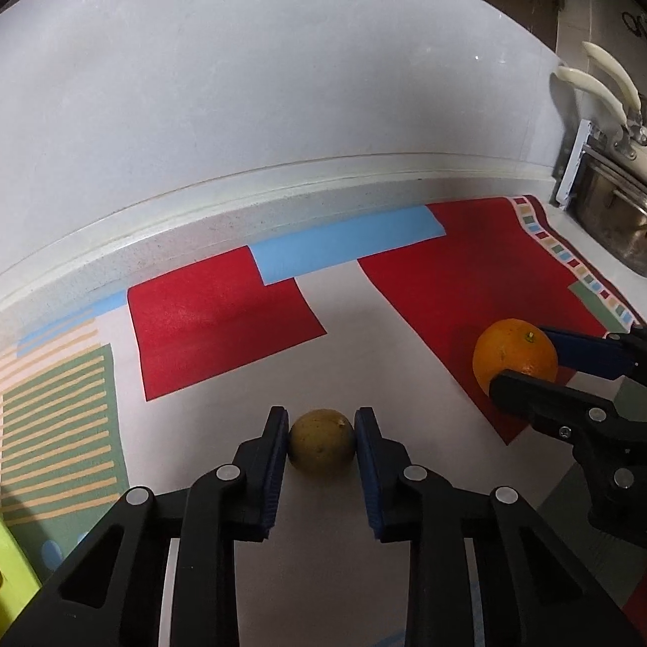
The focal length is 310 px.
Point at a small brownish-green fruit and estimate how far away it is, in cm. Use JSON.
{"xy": [321, 440], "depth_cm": 10.4}
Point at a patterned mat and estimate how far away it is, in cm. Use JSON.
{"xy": [224, 309], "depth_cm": 17.4}
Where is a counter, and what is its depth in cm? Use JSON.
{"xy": [204, 242], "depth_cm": 18.7}
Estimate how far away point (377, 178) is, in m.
0.22
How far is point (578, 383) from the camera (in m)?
0.15
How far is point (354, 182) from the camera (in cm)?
21.1
